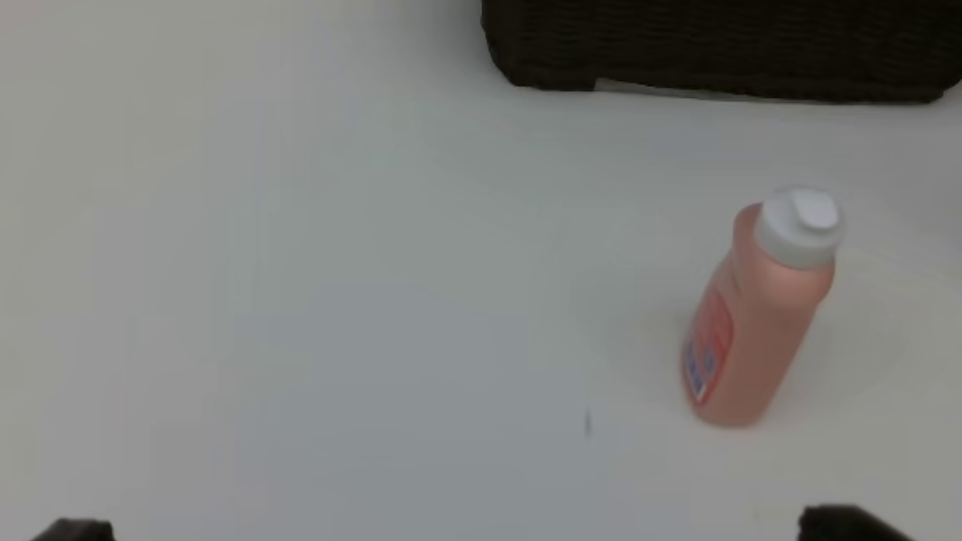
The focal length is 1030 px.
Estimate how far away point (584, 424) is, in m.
0.412
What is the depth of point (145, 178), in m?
0.489
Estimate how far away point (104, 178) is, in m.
0.488
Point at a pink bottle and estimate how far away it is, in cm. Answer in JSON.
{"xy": [767, 289], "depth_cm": 34.2}
